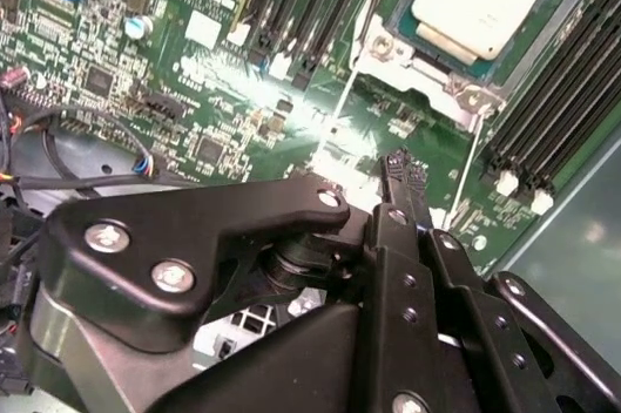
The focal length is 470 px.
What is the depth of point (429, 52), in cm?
19.9
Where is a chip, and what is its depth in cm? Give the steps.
Pixel: (99, 81)
Edge pixels: (85, 77), (112, 86)
Apparent span = √((112 - 85)² + (86 - 77)²) = 28 px
Real span ≈ 1.3 cm
Distance = focal length · real span / apparent span = 470 · 1.3 / 28 = 21.8 cm
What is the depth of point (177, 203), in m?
0.09
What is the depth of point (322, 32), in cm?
19.8
